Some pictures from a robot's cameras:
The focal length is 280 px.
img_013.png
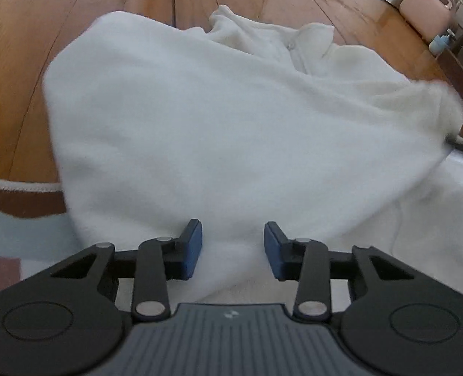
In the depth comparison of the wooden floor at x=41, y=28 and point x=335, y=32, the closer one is the wooden floor at x=41, y=28.
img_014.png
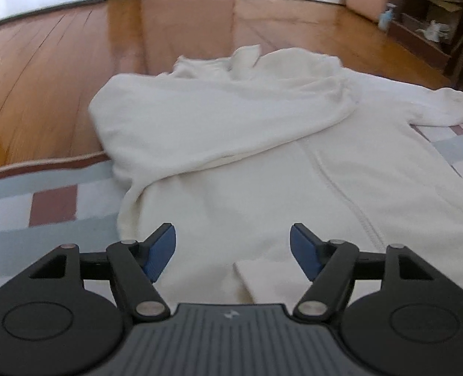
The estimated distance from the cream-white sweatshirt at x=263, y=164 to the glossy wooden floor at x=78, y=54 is 625 mm.
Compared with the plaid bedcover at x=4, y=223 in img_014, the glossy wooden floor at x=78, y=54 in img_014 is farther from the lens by 333 mm.
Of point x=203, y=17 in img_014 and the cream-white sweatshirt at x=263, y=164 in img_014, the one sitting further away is point x=203, y=17 in img_014.
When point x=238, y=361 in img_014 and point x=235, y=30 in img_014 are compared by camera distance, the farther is point x=235, y=30 in img_014.
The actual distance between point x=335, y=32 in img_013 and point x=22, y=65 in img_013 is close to 551 mm.
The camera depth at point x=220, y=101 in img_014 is 419 mm.
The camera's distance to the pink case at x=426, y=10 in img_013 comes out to 797 mm.
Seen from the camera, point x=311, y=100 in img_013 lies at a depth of 227 mm.
